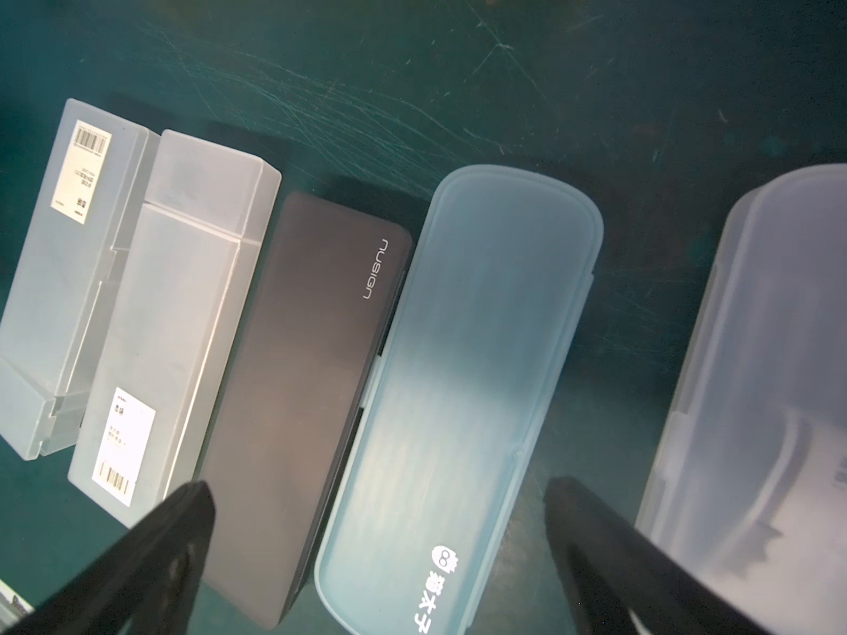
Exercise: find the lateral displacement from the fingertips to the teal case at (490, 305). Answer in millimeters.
53 mm right or so.

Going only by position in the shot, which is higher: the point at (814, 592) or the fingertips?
The fingertips are higher in the shot.

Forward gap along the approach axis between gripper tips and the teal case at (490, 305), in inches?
About 3.2 in along the axis.

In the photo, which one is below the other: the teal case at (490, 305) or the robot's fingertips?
In the photo, the robot's fingertips are below the teal case at (490, 305).

